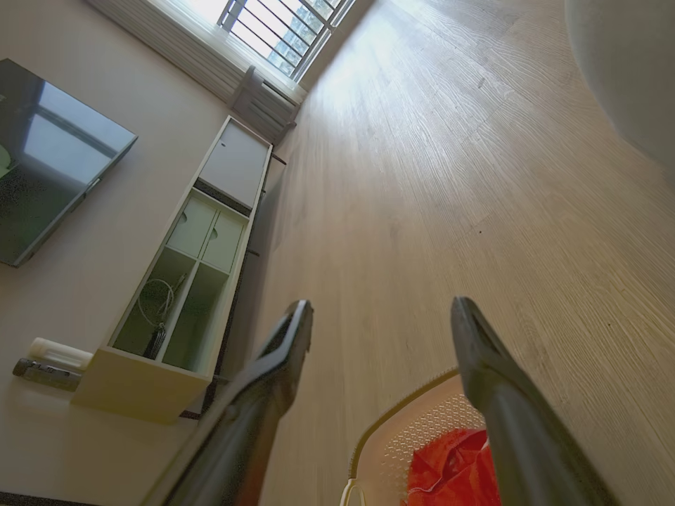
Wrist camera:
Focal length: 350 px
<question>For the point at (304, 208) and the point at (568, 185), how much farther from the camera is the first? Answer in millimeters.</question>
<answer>It's 1279 millimetres farther away.</answer>
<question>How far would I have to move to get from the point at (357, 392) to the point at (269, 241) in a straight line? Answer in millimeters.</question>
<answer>Roughly 1424 millimetres in a straight line.</answer>
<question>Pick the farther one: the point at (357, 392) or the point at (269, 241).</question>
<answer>The point at (269, 241), I'd say.</answer>
